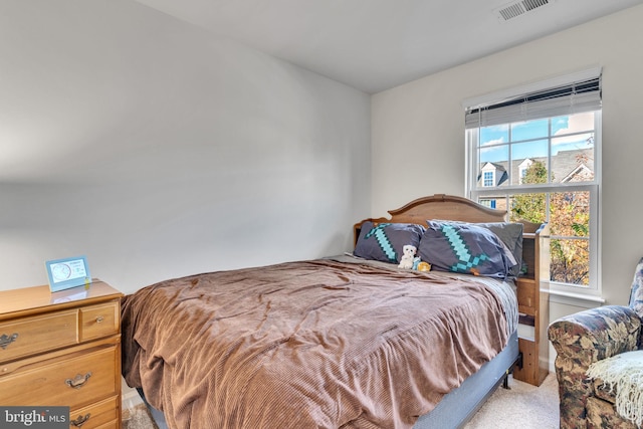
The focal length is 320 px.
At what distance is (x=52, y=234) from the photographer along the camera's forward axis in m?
1.72

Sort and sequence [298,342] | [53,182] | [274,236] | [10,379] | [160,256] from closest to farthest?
[298,342] < [10,379] < [53,182] < [160,256] < [274,236]

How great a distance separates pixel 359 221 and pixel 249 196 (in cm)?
136

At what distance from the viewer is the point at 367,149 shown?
3523 millimetres

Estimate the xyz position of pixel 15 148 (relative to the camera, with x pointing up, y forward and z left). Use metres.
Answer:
(0.34, 1.62, 1.57)

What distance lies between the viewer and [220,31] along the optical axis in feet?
7.52

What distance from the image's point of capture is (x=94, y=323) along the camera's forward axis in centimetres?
143

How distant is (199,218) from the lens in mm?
2250

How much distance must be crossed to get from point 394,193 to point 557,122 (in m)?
1.47

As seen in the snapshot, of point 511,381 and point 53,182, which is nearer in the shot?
point 53,182

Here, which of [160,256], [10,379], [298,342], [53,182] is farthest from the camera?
[160,256]

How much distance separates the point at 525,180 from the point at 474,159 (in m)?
0.45

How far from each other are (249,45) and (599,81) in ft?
8.22

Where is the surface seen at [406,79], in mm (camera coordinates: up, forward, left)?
(1329, 3129, -838)

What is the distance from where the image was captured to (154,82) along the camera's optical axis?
2.04m

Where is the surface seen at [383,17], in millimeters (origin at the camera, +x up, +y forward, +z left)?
(1313, 2113, -412)

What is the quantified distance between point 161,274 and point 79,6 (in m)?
1.62

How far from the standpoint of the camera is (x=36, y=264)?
168 cm

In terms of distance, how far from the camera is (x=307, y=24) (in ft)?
7.22

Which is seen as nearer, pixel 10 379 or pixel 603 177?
pixel 10 379

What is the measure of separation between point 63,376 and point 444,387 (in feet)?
5.18

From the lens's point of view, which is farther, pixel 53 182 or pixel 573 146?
pixel 573 146

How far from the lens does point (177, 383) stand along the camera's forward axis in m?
1.07
